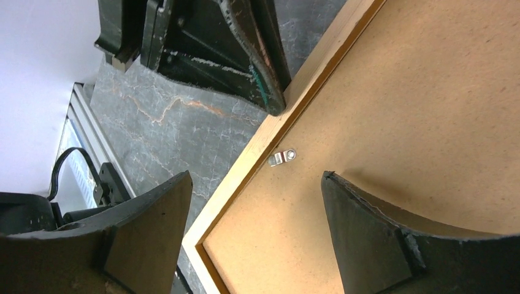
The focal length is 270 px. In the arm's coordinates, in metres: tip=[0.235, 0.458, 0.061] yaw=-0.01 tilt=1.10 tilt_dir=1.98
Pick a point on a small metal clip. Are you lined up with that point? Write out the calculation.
Small metal clip: at (280, 157)
Going straight down, the gripper lands at: (292, 175)
Gap right in the picture ≈ -0.008 m
Gap up in the picture ≈ 0.012 m
Picture right, in the arm's axes = (cos(yaw), sin(yaw)) = (cos(-0.01), sin(-0.01)) = (1.000, -0.010)
Picture up, in the arm's axes = (-sin(yaw), cos(yaw)) = (0.010, 1.000)
Move = gap right × picture right + gap up × picture up = -0.008 × (1.000, -0.010) + 0.012 × (0.010, 1.000) = (-0.008, 0.012) m
Target = tip + move = (0.235, 0.458) + (-0.008, 0.012) = (0.227, 0.470) m
Distance to move = √((-0.008)² + 0.012²) = 0.014 m
Lined up (within 0.02 m)? 0.014 < 0.02, so yes
